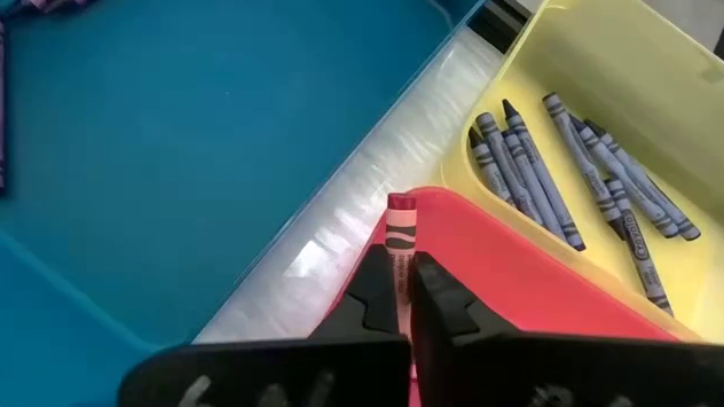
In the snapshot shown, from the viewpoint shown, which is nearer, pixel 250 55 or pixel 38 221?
pixel 38 221

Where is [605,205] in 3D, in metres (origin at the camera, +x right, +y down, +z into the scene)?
(0.133, 0.001, 0.201)

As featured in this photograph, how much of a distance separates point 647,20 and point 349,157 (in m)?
0.145

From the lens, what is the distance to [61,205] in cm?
16.1

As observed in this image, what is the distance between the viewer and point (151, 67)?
7.48 inches

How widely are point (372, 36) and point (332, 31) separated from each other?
0.023 meters

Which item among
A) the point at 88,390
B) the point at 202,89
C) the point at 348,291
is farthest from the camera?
the point at 202,89

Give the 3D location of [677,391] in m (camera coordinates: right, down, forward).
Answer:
(0.033, 0.020, 0.038)

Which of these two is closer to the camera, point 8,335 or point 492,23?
point 8,335

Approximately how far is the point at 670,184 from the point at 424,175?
0.152 m

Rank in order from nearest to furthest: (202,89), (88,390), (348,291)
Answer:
(348,291) → (88,390) → (202,89)

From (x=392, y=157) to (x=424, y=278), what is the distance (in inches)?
4.59

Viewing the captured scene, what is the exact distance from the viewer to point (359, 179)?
187 mm

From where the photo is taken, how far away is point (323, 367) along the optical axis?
36 millimetres

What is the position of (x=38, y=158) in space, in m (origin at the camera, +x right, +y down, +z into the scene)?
(-0.144, -0.020, 0.166)

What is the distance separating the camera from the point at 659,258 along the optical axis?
0.203m

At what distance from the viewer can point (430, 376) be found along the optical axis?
0.249 ft

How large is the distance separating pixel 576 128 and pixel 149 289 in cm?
23.4

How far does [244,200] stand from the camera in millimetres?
174

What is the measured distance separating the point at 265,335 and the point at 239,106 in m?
0.113

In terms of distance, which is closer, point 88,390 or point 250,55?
point 88,390

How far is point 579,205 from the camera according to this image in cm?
20.3

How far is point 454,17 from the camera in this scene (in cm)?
22.2
